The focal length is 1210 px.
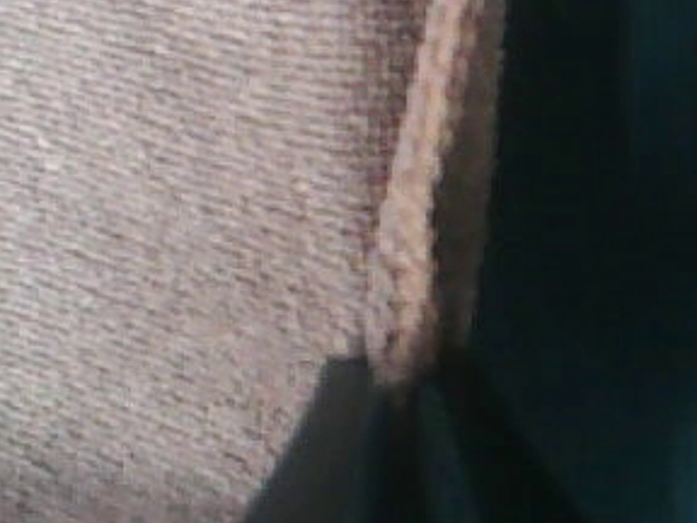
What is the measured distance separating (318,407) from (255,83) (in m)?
0.040

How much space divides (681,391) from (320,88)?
4.9 centimetres

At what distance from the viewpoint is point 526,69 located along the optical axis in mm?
119

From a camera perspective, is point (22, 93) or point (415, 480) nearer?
point (415, 480)

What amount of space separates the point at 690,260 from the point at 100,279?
0.071 meters

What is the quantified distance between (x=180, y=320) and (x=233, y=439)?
1.5 centimetres

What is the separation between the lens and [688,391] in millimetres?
127

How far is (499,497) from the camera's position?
3.56 inches

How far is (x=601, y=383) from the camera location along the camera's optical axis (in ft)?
0.432

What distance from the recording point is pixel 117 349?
0.498ft

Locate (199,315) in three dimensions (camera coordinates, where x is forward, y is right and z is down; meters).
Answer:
(0.144, -0.017, 0.006)

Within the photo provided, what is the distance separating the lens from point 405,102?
0.396ft

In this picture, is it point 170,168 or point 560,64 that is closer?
point 560,64

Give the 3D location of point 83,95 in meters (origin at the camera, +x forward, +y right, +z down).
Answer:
(0.143, -0.031, -0.020)

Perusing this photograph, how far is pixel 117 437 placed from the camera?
0.512 feet

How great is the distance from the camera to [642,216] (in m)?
0.120

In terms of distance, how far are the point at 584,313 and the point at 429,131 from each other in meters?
0.028

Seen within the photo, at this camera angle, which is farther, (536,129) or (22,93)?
(22,93)

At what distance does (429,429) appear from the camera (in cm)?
10.1

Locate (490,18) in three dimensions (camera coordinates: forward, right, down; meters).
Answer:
(0.111, 0.013, -0.023)
